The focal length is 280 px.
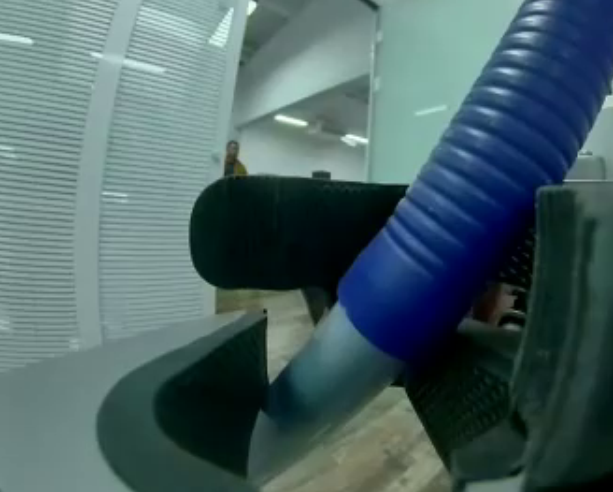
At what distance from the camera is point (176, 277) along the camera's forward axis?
3.728 feet

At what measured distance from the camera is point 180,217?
3.598ft

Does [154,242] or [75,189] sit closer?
[75,189]

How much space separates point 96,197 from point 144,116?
13.67 inches

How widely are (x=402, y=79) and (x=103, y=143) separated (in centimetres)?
155.1

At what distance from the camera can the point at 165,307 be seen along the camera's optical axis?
113.3 centimetres

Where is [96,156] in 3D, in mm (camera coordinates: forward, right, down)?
(861, -763, -279)

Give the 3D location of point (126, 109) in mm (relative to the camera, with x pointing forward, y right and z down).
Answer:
(877, -688, -468)

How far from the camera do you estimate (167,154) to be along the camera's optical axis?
1.008 metres

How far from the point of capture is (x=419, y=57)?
127.1 centimetres

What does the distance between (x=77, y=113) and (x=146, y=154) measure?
0.973ft

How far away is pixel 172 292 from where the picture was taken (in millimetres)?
1138

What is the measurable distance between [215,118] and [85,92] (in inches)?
20.42

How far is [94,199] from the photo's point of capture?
35.22 inches

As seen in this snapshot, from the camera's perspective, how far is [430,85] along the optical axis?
1.260 m

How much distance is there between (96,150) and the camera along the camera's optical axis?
0.856 meters

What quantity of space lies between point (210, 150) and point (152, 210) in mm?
334

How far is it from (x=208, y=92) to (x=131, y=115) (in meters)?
0.324

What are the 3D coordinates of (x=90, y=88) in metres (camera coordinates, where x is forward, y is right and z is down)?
(0.785, -0.802, -0.512)

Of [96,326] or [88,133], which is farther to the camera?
[96,326]
